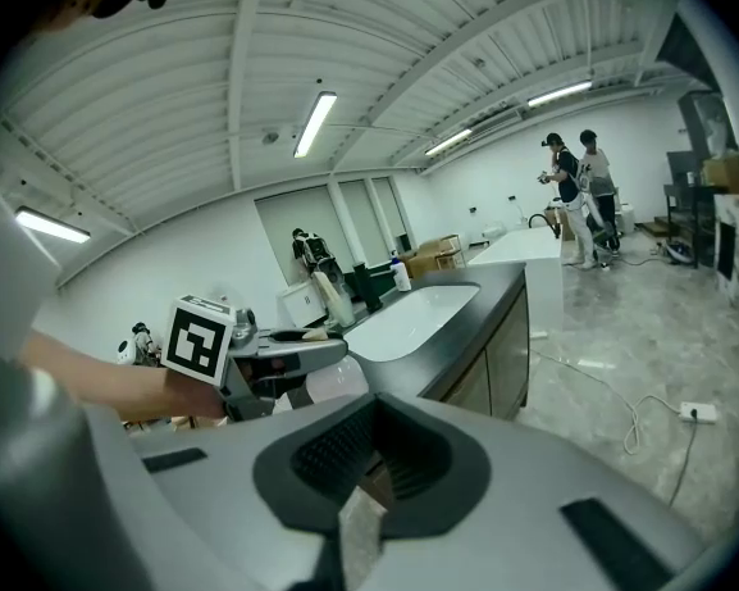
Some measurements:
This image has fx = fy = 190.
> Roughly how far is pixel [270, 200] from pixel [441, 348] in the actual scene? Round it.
374cm
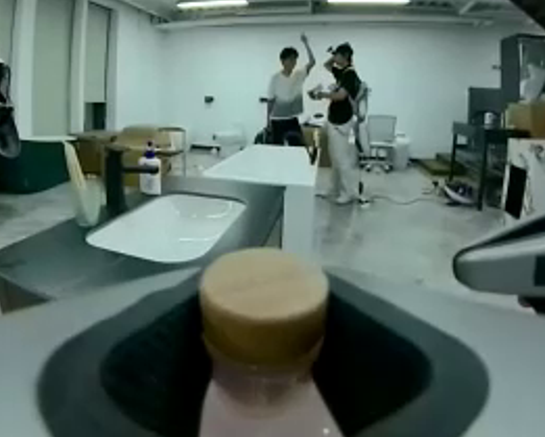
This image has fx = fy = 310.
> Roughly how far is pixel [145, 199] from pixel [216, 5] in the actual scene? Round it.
422cm
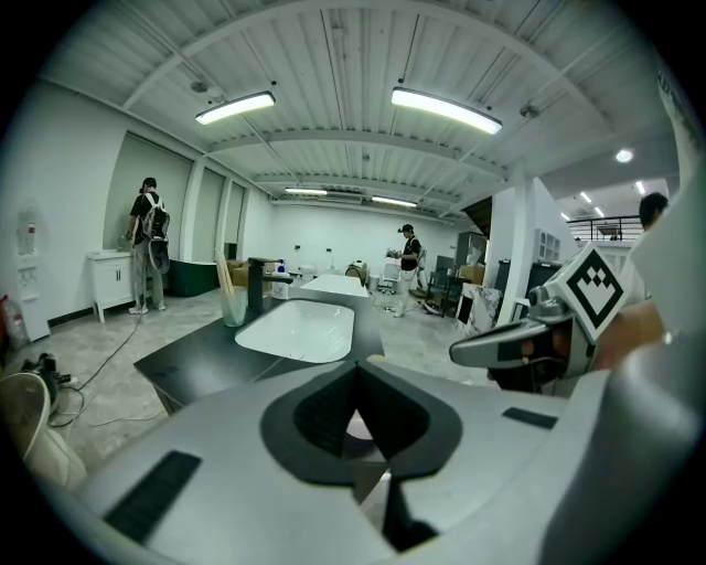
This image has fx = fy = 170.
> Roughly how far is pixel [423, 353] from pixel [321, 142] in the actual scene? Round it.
324cm
